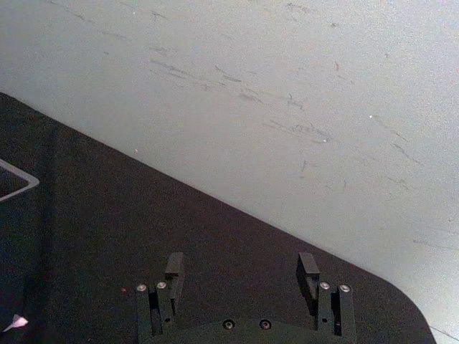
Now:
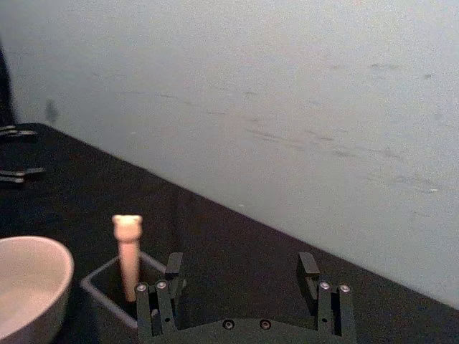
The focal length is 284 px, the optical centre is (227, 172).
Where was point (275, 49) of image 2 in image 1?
out of view
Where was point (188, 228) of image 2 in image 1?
[65, 166]
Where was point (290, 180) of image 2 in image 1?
[192, 123]
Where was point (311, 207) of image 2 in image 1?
[211, 154]
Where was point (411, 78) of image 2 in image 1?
[320, 24]
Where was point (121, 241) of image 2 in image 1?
out of view
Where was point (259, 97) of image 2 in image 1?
[167, 22]
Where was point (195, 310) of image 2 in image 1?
[63, 253]
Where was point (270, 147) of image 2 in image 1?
[174, 84]
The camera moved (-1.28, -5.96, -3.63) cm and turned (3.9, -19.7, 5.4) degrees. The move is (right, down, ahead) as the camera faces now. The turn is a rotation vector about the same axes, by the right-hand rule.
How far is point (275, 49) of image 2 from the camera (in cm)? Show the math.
Same point in image 1: out of view, so can't triangulate
Estimated depth ≈ 40.2 cm
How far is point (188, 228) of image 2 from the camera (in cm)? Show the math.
Same point in image 1: (65, 166)
Lens distortion: small
With the camera's turn undone = (65, 166) rotated by (-3.9, 19.7, -5.4) degrees = (178, 194)
Parallax in y = 194 - 228 = -34 px
Pixels from centre = 194 - 172 = 22 px
Depth = (focal length · move down - pixels from centre · move ahead) / parallax = (284 · (-5.96) - 22 · (-3.63)) / (-34) = (-1692.64 - (-79.86)) / (-34) = -1612.78 / (-34) = 47.4 cm
